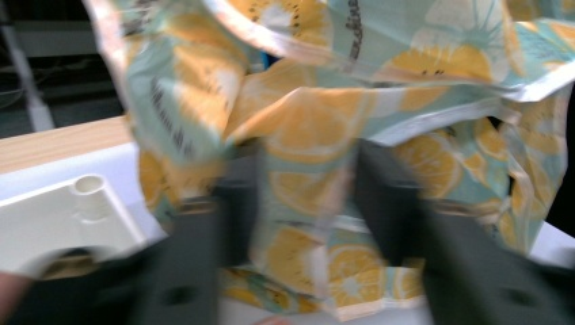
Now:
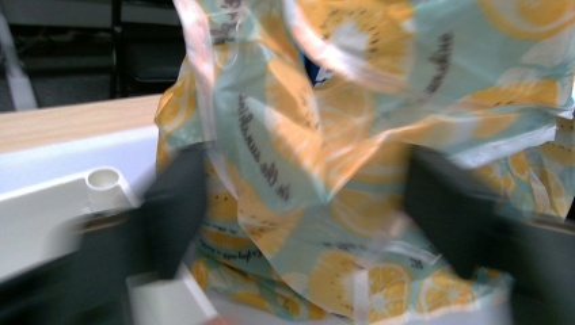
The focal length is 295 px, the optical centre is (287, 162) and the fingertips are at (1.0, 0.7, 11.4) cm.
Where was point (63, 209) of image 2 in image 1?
[53, 214]
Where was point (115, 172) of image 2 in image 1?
[100, 178]
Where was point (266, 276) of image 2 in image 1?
[254, 271]
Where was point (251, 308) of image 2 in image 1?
[241, 303]
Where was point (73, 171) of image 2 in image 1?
[63, 180]
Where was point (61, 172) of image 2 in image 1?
[54, 183]
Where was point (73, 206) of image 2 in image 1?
[63, 212]
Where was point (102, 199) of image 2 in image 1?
[91, 204]
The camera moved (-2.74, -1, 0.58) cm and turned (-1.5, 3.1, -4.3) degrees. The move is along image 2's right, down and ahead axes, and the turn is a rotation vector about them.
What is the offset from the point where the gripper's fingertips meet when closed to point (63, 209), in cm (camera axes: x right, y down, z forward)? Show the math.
In image 1: (53, 214)
Lens distortion: small
Without the rotation = (53, 214) rotated by (1.5, -3.1, 4.3) degrees = (24, 189)
Parallax in x = 24 - 63 = -39 px
Pixels from centre = 24 - 287 = -263 px
Depth = (focal length * move right - pixels from centre * move ahead) / parallax = (295 * (-2.74) - (-263) * 0.58) / (-39) = (-808.3 - (-152.54)) / (-39) = -655.76 / (-39) = 16.8 cm
Right of the camera = (x - centre x) * depth / focal length = (63 - 287) * 16.8 / 295 = -12.8 cm
Down from the camera = (y - centre y) * depth / focal length = (209 - 162) * 16.8 / 295 = 2.7 cm
From the fingertips = (right, down, depth) - fingertips = (-12.8, 2.7, 16.8) - (1.0, 0.7, 11.4) = (-13.8, 2.0, 5.4) cm
Would closing now pinch that exact spot? no
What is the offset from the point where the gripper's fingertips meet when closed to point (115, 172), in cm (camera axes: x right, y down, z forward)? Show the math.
In image 1: (100, 178)
Lens distortion: small
Without the rotation = (100, 178) rotated by (1.5, -3.1, 4.3) degrees = (76, 156)
Parallax in x = 76 - 115 = -39 px
Pixels from centre = 76 - 287 = -211 px
Depth = (focal length * move right - pixels from centre * move ahead) / parallax = (295 * (-2.74) - (-211) * 0.58) / (-39) = (-808.3 - (-122.38)) / (-39) = -685.92 / (-39) = 17.6 cm
Right of the camera = (x - centre x) * depth / focal length = (115 - 287) * 17.6 / 295 = -10.3 cm
Down from the camera = (y - centre y) * depth / focal length = (172 - 162) * 17.6 / 295 = 0.6 cm
From the fingertips = (right, down, depth) - fingertips = (-10.3, 0.6, 17.6) - (1.0, 0.7, 11.4) = (-11.3, -0.1, 6.2) cm
Would closing now pinch that exact spot? no
